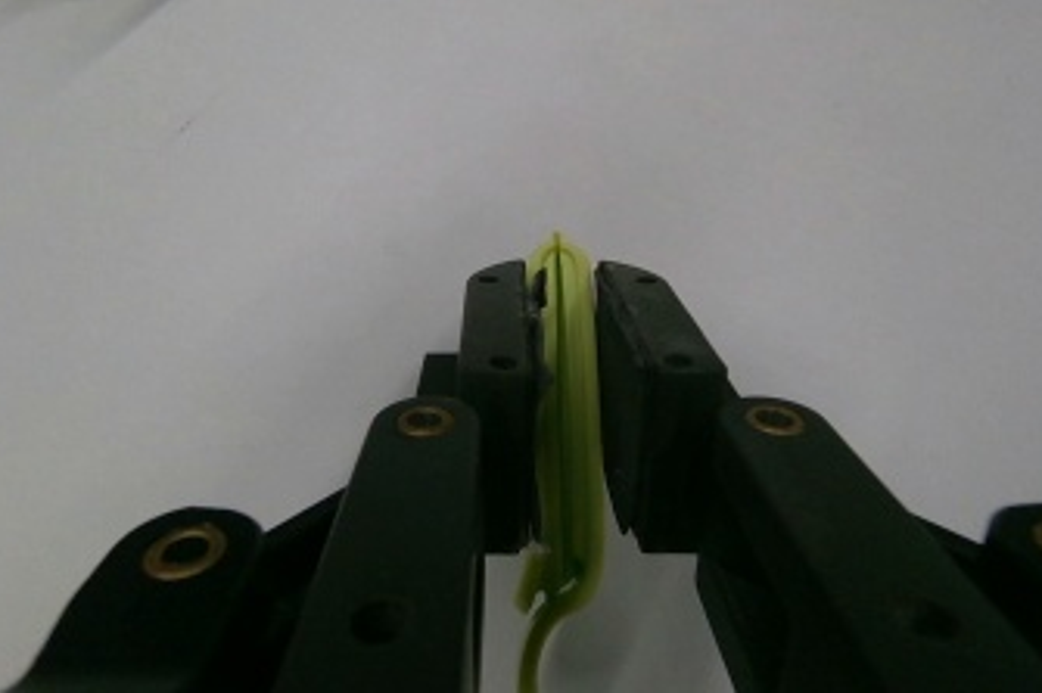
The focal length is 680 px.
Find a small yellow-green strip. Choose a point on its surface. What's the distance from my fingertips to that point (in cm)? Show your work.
Where the fingertips would meet: at (577, 332), depth ≈ 11.2 cm
Small yellow-green strip: at (564, 560), depth ≈ 9.0 cm
Forward = object depth - fingertip depth = 9.0 - 11.2 = -2.2 cm
Right of the fingertips ≈ -0.3 cm
Down from the fingertips ≈ 3.0 cm
Distance = √(forward² + right² + down²) = √((-2.2)² + (-0.3)² + 3.0²) = 3.7 cm
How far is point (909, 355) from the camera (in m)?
0.123
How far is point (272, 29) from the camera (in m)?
0.163
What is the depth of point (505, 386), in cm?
8.0
